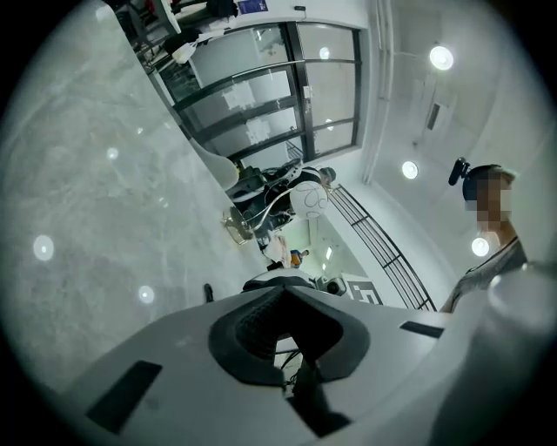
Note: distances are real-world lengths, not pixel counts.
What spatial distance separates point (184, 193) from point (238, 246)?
0.852 ft

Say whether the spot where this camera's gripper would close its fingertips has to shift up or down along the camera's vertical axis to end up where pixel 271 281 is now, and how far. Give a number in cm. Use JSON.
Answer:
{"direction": "down", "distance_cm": 2.4}

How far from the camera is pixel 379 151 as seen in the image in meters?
3.42

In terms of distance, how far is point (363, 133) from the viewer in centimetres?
325.9

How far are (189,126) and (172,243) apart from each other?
3.15 meters

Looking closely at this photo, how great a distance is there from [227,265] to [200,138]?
10.292 ft

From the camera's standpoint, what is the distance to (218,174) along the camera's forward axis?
77.2cm

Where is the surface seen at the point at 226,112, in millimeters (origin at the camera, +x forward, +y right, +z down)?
(2084, -1104, -2210)

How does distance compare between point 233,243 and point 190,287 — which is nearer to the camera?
point 190,287

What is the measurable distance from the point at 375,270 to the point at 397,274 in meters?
0.71

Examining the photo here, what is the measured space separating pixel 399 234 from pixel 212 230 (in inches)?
183.89

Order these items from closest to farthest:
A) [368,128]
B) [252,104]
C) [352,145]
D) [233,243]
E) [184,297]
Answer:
[184,297] < [233,243] < [252,104] < [368,128] < [352,145]

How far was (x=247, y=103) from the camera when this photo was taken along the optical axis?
208.7cm

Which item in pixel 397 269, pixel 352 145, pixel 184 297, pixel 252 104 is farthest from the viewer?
pixel 352 145

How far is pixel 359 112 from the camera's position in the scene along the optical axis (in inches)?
114.50

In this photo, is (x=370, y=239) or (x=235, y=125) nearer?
(x=235, y=125)

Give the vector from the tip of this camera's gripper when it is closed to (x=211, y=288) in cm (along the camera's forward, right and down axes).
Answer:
(9.9, -13.5, 6.7)

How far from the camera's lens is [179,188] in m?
0.24

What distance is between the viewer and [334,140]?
3.52 meters

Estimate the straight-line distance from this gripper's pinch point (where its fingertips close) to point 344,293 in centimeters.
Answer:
11.2

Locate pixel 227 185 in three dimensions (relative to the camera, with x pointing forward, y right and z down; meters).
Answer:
(0.744, -0.325, -0.225)

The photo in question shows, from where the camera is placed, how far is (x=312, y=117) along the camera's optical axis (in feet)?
8.85

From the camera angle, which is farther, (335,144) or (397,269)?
(335,144)

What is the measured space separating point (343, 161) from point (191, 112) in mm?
4210

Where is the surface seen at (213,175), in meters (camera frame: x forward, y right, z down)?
(0.766, -0.436, -0.302)

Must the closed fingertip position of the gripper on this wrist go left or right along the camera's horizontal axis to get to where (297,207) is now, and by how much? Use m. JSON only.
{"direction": "right", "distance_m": 0.043}

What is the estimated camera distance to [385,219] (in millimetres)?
3532
